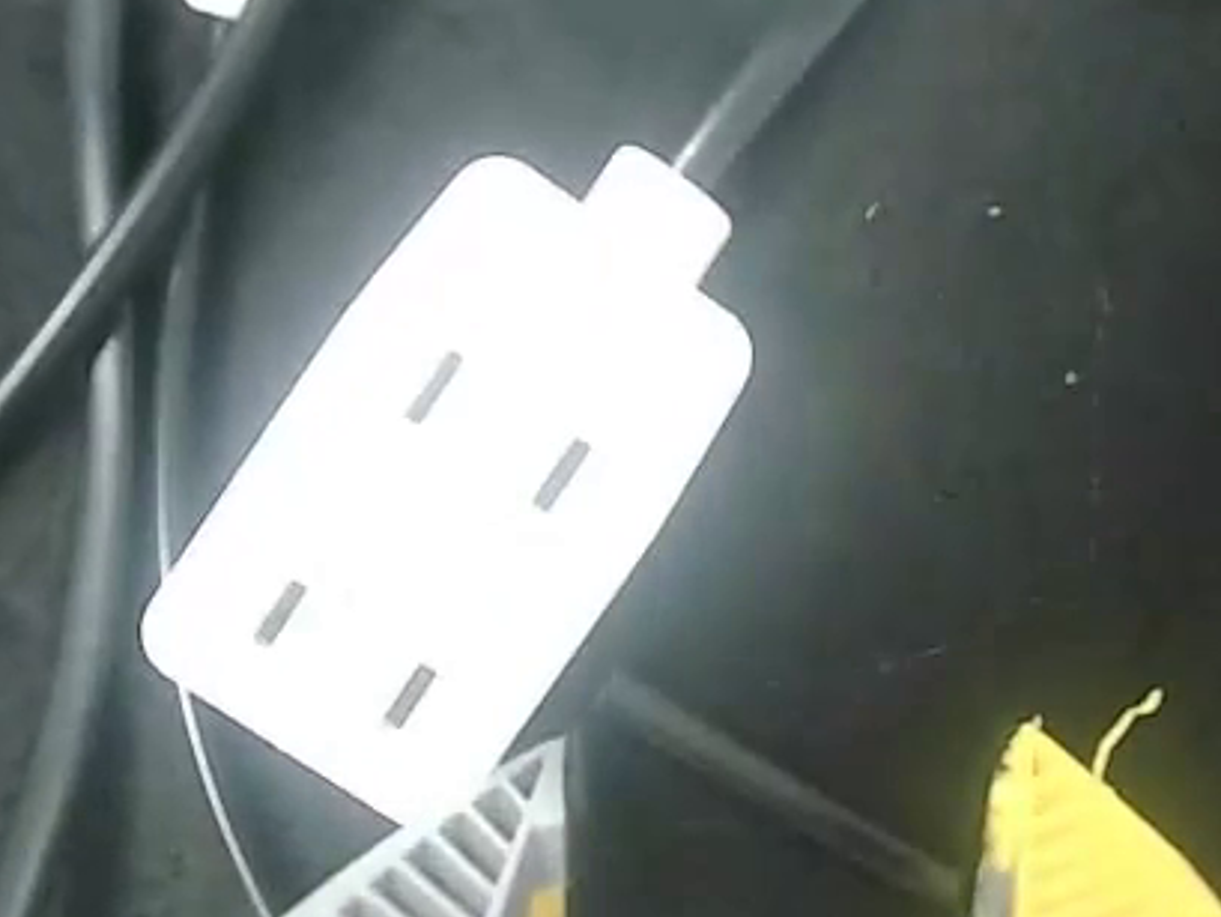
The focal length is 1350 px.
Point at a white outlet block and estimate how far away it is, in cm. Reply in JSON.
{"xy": [443, 566], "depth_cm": 10.9}
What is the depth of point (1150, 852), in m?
0.108
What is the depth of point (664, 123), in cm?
12.6
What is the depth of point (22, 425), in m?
0.125
